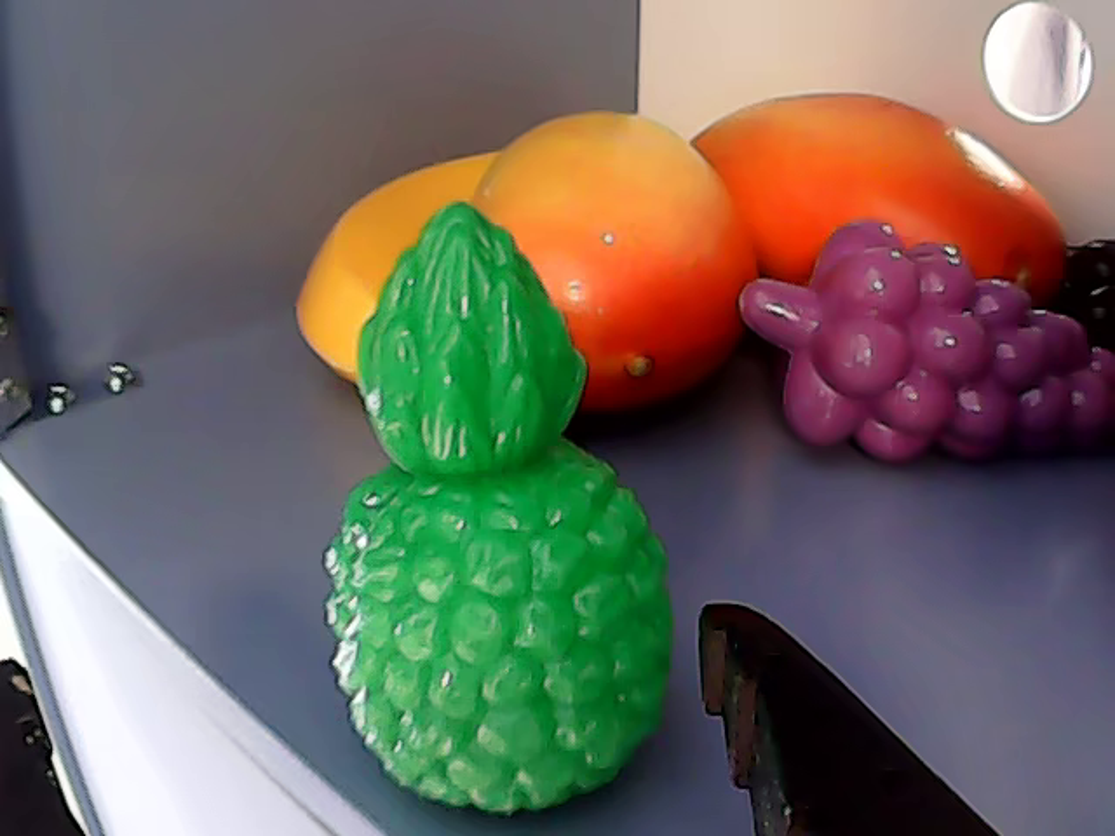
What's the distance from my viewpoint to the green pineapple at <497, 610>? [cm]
Roughly 12.4 cm from the viewpoint.
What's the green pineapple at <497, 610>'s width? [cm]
3.6 cm wide.
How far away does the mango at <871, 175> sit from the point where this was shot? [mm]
Maybe 262 mm.
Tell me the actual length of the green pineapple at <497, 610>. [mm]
Estimated 63 mm.
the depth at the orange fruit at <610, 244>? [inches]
The orange fruit at <610, 244> sits about 8.6 in away.
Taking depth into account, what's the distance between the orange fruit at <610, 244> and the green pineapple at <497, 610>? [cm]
It comes to 10.9 cm.
